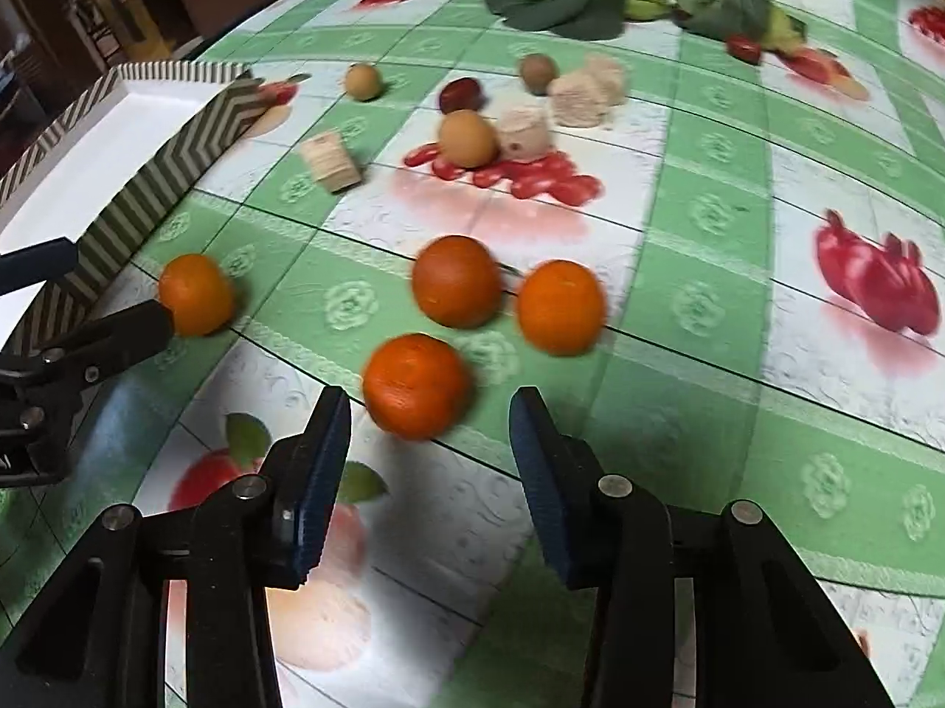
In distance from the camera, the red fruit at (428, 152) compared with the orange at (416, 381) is farther.
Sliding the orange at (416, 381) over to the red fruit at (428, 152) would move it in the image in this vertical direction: up.
